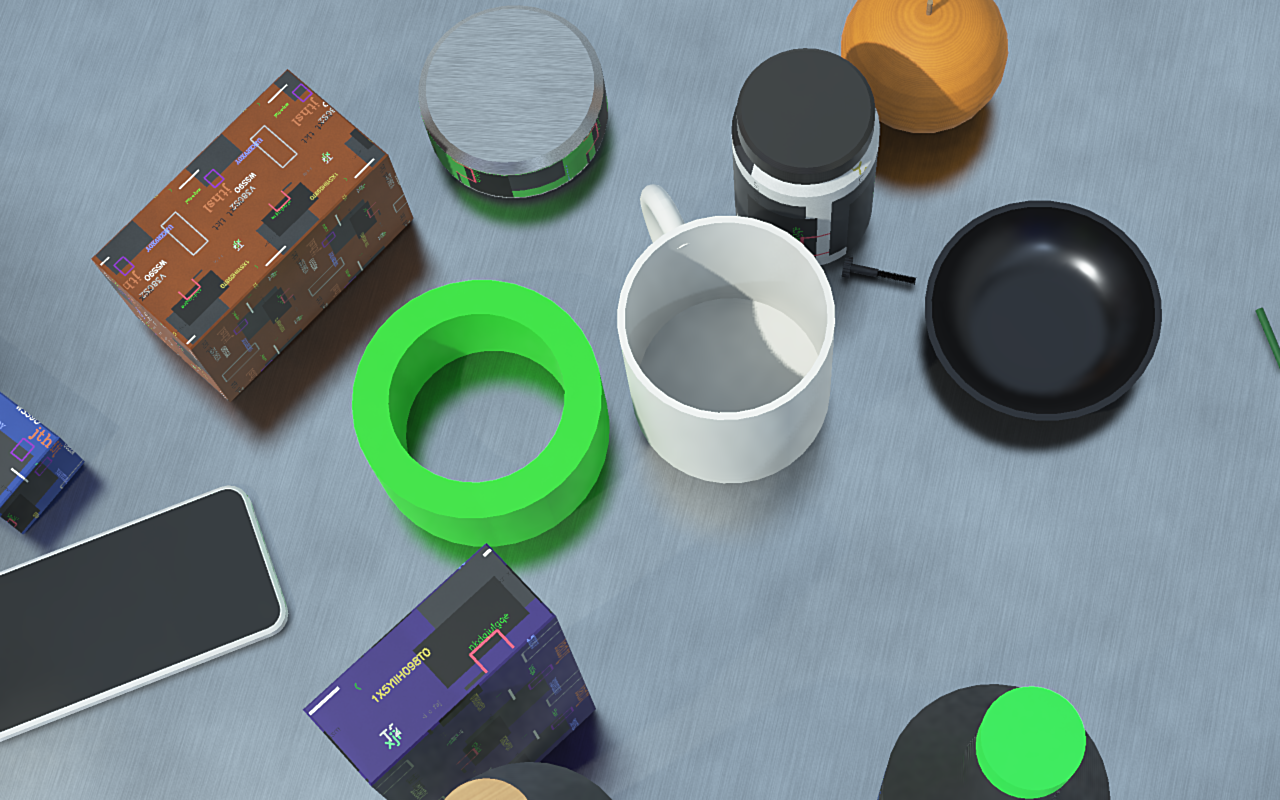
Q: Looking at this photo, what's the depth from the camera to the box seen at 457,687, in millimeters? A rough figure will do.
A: 782 millimeters
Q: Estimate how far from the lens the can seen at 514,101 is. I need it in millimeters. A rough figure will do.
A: 1015 millimeters
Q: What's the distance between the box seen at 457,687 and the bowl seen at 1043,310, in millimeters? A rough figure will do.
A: 357 millimeters
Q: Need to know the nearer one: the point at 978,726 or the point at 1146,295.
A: The point at 978,726
